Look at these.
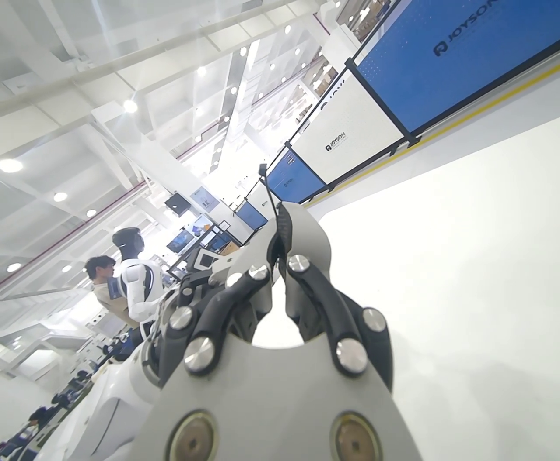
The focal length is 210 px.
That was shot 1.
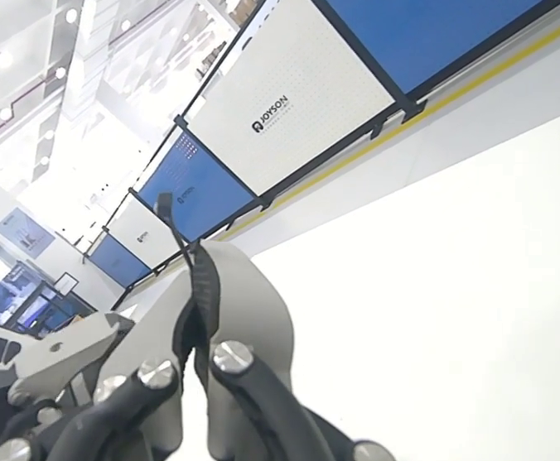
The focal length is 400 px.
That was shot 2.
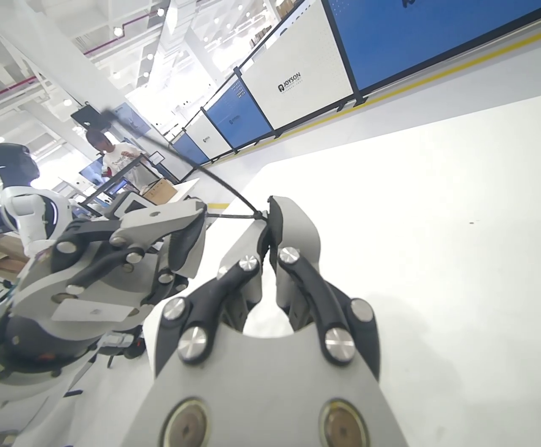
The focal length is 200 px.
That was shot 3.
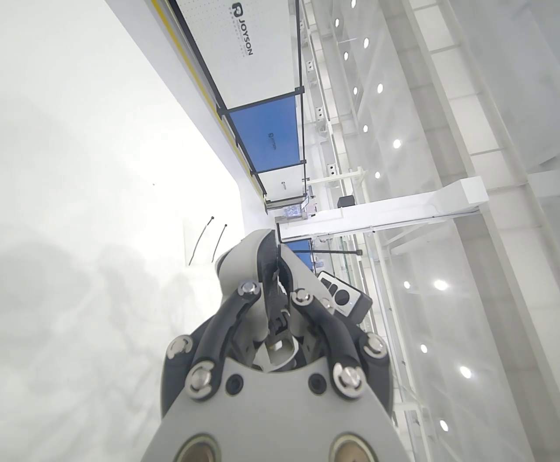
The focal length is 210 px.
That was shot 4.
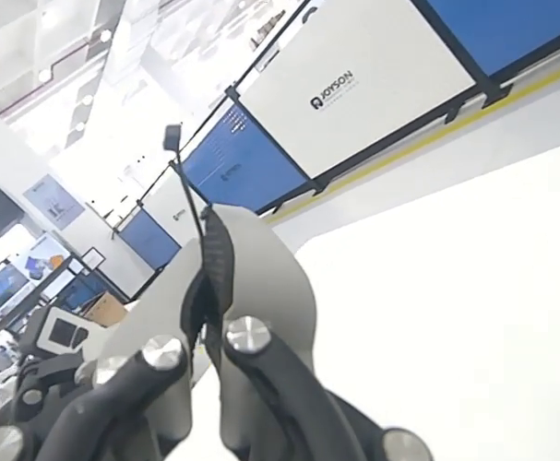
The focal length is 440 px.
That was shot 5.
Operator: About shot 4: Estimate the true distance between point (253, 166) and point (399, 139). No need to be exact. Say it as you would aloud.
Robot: Two hundred eighty-two centimetres
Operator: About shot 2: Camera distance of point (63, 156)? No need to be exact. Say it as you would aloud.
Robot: Six hundred fifty-one centimetres
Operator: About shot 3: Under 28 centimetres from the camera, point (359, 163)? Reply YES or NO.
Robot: NO
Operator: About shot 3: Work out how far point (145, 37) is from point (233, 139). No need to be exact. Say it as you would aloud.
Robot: Three hundred eighty-one centimetres
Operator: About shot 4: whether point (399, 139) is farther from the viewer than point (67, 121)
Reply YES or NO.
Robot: YES
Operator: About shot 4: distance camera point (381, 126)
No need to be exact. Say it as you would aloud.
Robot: Four hundred two centimetres
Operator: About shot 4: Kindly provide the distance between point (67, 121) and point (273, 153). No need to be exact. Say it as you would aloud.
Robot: Two hundred eighty-three centimetres
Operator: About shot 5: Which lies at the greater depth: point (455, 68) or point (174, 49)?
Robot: Point (174, 49)
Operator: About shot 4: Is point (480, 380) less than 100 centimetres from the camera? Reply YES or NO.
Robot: NO
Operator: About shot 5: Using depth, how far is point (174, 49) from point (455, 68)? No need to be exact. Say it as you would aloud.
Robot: Five hundred ninety-eight centimetres
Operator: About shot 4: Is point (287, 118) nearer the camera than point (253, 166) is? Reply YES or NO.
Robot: YES
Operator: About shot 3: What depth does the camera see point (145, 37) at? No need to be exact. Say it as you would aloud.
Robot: Four hundred fifty-seven centimetres
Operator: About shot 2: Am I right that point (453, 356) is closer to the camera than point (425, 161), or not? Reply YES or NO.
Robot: YES
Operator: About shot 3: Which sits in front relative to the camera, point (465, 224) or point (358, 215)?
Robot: Point (465, 224)
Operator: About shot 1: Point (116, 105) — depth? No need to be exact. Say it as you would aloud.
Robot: Four hundred twenty-four centimetres
